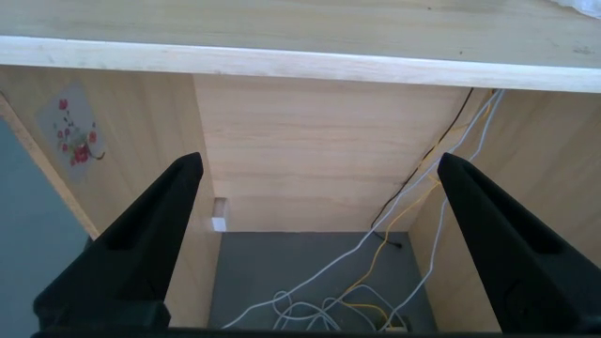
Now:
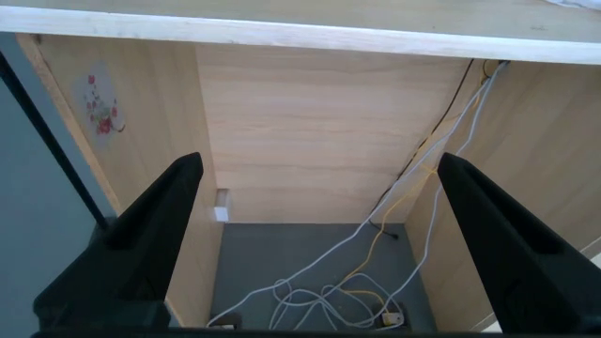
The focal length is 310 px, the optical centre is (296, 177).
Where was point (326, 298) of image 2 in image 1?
[327, 311]
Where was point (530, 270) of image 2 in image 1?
on the gripper
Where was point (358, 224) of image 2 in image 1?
[361, 234]
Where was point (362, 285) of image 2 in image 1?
[365, 298]
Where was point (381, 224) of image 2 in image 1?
[385, 234]
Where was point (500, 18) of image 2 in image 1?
[536, 39]
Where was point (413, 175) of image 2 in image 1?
[418, 184]
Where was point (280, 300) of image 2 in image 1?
[280, 314]
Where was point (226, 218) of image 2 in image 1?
[224, 228]
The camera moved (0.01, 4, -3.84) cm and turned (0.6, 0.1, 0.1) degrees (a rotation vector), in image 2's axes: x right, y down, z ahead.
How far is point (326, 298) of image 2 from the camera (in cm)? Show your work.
Same point in image 1: (327, 311)
Lens distortion: small
Corrected for the turn = (327, 311) rotated by (-0.6, -0.1, -0.1) degrees = (327, 315)
Disparity in y = 315 - 298 = 17 px
Pixels from centre = 315 - 177 = 138 px
Depth = (focal length · move down - pixels from centre · move ahead) / disparity = (310 · 4 - 138 · (-3.84)) / 17 = (1240 - (-529.92)) / 17 = 1769.92 / 17 = 104.1 cm
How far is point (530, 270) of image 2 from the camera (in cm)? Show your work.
Same point in image 1: it moves with the camera, so can't triangulate
Depth ≈ 8.2 cm
